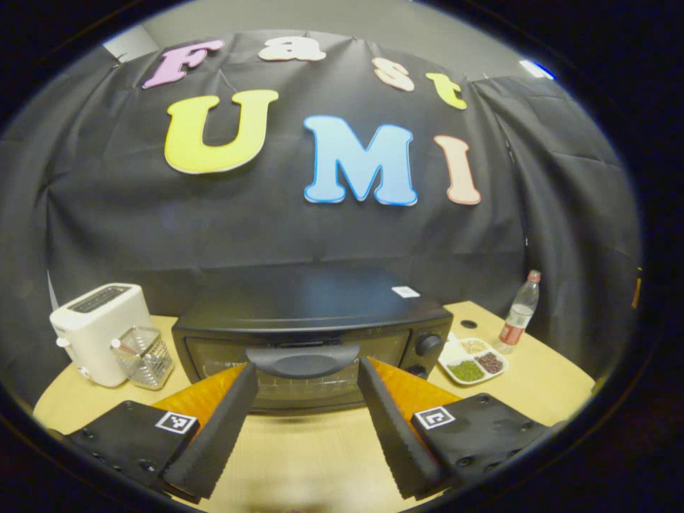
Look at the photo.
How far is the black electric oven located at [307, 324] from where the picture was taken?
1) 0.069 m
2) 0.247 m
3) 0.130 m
2
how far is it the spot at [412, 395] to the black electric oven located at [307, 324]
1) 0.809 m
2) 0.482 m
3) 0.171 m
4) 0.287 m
3
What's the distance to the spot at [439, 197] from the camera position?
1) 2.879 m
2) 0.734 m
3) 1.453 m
2
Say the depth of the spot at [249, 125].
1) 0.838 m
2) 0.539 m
2
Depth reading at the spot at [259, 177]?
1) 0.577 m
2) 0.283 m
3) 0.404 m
1
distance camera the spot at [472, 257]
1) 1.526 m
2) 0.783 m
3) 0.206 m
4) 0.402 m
2
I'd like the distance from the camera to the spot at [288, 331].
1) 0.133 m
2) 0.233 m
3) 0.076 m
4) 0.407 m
2
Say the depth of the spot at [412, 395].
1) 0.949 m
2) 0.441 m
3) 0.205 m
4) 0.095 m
4
